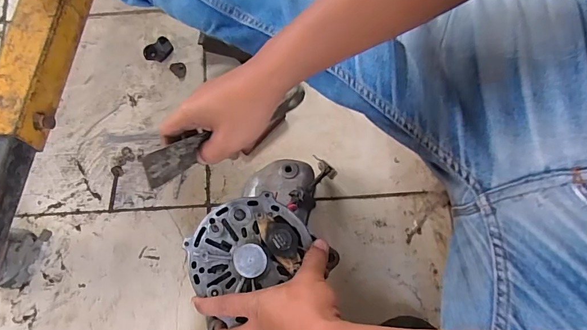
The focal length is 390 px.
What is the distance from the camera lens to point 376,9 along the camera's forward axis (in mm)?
340

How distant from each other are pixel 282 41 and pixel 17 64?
17.42 inches

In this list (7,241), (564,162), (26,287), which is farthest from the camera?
(26,287)

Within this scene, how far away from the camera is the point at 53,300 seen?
595mm

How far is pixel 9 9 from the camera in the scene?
75.3 cm

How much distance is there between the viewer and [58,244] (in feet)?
2.04

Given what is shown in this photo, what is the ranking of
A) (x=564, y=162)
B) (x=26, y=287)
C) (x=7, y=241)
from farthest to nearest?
(x=26, y=287), (x=7, y=241), (x=564, y=162)

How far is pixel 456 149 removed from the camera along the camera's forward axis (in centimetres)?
39.0

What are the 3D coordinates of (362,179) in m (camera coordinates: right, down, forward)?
(0.116, 0.026, 0.704)

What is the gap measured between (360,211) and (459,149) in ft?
1.03

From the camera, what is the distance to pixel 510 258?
351 millimetres

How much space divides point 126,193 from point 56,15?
0.30 metres

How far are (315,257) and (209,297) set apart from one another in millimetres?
116

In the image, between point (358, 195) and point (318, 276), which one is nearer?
point (318, 276)

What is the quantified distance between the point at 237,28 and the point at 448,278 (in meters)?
0.37

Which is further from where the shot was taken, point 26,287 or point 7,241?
point 26,287

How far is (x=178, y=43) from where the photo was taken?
0.76 meters

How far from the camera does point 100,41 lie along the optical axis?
74.5 cm

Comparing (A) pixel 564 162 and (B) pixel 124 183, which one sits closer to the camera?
(A) pixel 564 162

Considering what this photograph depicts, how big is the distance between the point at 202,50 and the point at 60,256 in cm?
45.6

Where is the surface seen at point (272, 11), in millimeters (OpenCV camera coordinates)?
(-27, -178, 469)

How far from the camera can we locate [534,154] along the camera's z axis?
14.09 inches

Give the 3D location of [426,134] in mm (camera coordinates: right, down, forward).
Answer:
(126, -29, 406)
